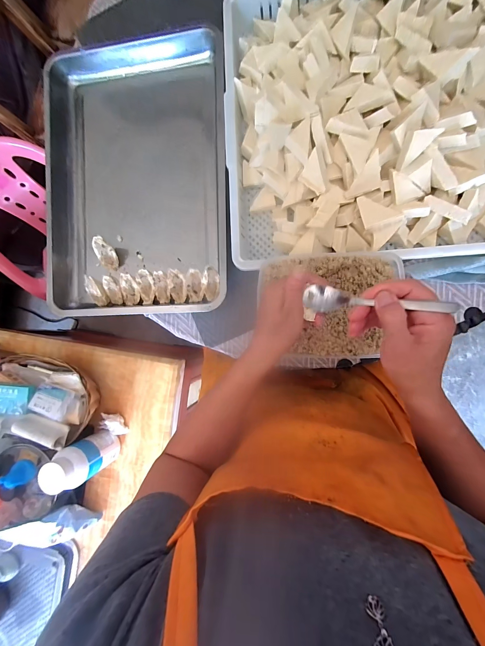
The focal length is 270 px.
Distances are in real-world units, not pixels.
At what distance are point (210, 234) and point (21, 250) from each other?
3.466ft

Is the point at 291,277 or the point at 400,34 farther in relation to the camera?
the point at 400,34

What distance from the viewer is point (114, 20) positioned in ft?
1.864

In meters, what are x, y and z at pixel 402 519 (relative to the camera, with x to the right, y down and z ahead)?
(0.120, 0.147, 0.200)

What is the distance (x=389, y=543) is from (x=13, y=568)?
3.202ft

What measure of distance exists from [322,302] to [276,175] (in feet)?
0.833

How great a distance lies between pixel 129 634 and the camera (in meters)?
0.158

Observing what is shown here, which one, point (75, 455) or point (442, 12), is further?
point (75, 455)

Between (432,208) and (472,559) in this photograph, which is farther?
(432,208)

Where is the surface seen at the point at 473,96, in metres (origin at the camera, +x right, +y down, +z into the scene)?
(0.333, -0.327, 0.386)

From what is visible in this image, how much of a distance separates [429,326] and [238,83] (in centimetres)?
48.9

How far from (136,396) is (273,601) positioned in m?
0.565

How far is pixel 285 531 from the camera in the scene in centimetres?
20.8

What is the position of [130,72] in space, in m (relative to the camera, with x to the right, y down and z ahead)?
(-0.223, -0.499, 0.533)

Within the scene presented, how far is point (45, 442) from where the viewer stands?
55.1 centimetres

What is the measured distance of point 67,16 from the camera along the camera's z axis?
1.059 meters

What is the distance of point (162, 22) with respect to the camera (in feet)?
1.952

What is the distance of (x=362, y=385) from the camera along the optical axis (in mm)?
453

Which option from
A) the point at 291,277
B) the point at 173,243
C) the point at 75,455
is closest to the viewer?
the point at 291,277

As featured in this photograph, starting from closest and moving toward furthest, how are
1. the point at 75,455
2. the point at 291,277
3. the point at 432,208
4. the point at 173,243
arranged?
the point at 291,277
the point at 432,208
the point at 173,243
the point at 75,455

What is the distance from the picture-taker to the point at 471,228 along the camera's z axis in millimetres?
416

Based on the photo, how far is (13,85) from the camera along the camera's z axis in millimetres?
1083

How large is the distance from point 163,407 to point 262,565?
1.654 feet
